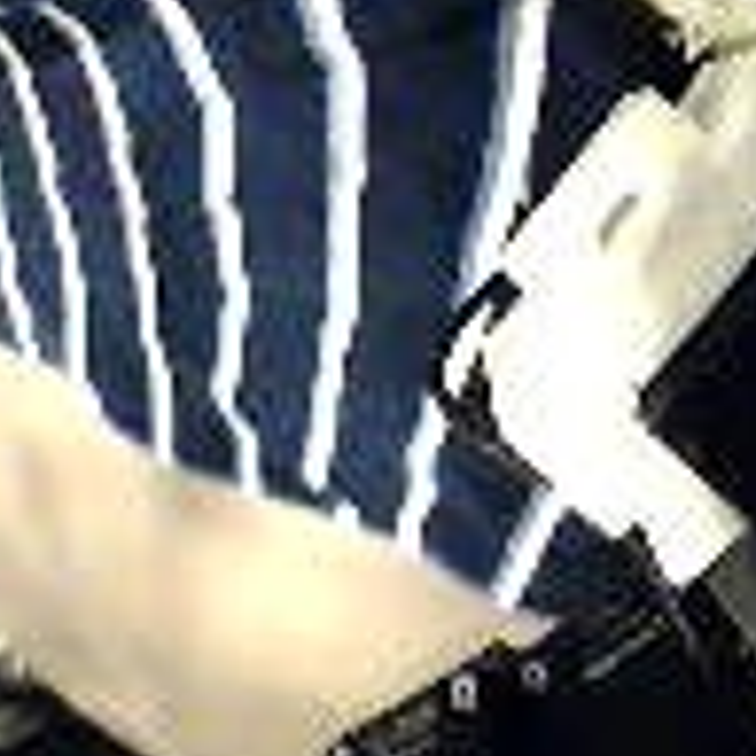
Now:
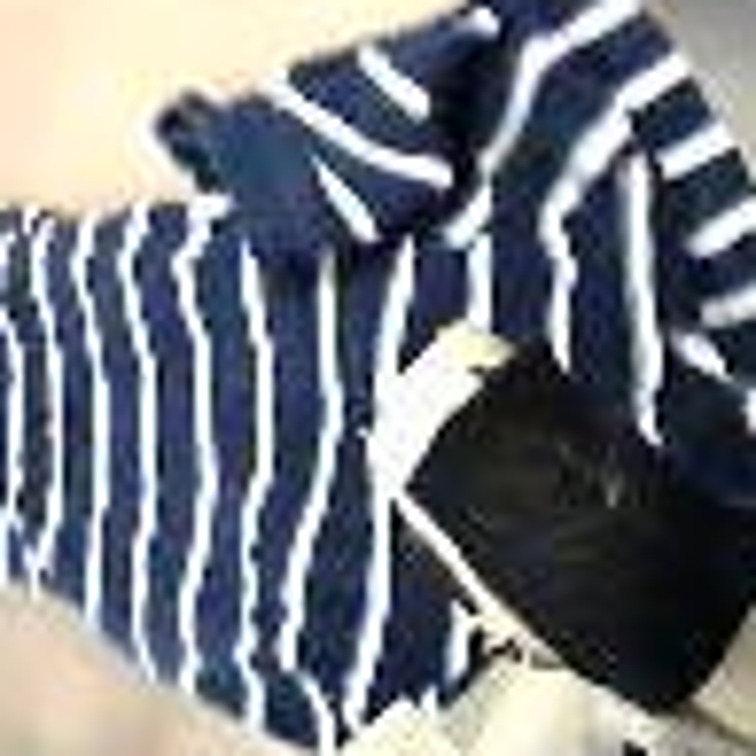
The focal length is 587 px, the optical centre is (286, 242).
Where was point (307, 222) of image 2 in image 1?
moved
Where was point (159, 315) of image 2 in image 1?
moved
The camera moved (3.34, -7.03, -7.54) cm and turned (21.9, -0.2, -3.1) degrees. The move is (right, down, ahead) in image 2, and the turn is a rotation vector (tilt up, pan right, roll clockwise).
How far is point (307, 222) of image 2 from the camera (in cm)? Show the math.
In image 1: it moved, so can't triangulate
Depth by eye ~ 17.8 cm
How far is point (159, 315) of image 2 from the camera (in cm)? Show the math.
In image 1: it moved, so can't triangulate
Depth by eye ~ 24.3 cm
